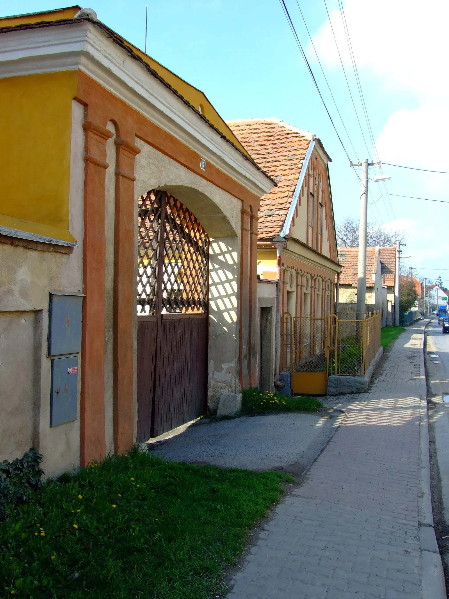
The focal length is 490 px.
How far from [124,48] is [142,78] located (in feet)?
1.84

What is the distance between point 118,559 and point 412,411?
7.84m

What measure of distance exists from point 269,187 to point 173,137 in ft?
14.0

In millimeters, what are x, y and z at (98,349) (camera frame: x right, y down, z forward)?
(-1248, 489, 4867)

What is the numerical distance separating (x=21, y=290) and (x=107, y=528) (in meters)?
1.94

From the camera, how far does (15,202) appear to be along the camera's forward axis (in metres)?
4.71

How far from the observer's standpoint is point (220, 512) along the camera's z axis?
4289 mm

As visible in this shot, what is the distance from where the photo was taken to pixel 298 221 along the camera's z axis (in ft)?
47.5

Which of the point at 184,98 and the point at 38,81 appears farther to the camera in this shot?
the point at 184,98

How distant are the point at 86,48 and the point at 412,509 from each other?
5.43 m

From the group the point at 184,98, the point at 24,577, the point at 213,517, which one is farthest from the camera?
the point at 184,98

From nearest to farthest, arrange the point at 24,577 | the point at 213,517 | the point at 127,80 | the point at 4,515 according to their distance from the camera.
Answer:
the point at 24,577, the point at 4,515, the point at 213,517, the point at 127,80

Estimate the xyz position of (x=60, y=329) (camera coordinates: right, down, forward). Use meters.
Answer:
(-1.43, 0.26, 4.31)

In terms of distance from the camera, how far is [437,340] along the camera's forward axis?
1249 inches

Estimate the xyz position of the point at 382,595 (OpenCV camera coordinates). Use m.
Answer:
(1.07, 1.99, 3.32)

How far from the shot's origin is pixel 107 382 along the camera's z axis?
512 cm

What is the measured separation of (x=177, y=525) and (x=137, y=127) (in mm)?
4169

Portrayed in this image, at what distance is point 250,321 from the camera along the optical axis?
960 centimetres

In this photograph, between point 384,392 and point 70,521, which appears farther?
point 384,392

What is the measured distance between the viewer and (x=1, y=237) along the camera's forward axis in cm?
362

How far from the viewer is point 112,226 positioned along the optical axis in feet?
17.0

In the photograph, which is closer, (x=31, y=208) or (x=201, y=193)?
(x=31, y=208)

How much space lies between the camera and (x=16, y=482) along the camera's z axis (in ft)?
12.4
